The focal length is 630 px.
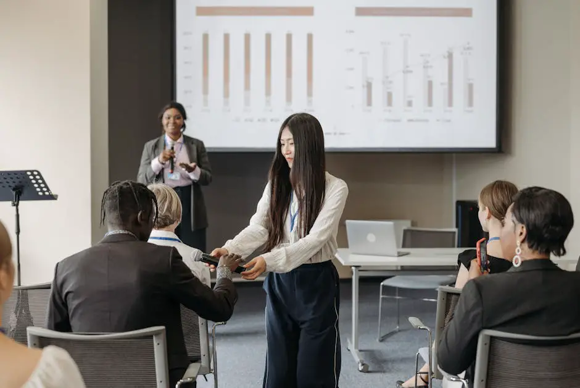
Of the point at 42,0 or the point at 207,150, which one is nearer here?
the point at 42,0

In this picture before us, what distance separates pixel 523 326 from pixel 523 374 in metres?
0.14

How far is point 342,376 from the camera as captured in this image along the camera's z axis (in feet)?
12.3

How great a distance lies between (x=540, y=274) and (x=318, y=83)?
4218 mm

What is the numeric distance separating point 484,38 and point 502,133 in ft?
2.91

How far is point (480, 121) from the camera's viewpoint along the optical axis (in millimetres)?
5797

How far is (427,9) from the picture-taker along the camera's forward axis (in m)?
5.73

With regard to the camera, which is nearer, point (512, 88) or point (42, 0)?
point (42, 0)

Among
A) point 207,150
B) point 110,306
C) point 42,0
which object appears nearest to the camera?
point 110,306

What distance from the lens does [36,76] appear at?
15.4 ft

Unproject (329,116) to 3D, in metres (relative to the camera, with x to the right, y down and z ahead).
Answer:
(0.36, -0.71, 5.74)

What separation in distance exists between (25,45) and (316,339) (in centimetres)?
342

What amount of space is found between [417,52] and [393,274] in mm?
2215

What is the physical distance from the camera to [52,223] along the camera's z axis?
4.72 meters

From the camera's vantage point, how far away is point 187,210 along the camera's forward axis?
487cm

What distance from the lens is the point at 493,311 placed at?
172cm

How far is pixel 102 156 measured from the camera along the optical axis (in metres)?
5.05

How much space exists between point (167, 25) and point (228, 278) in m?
4.53

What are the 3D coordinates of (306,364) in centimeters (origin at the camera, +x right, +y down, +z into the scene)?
(7, 67, 249)

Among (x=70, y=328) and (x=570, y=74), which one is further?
(x=570, y=74)

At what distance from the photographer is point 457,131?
581 centimetres

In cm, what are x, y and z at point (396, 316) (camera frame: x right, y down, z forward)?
(89, 102, 526)

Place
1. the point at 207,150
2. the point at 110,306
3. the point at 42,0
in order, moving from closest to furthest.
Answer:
the point at 110,306, the point at 42,0, the point at 207,150
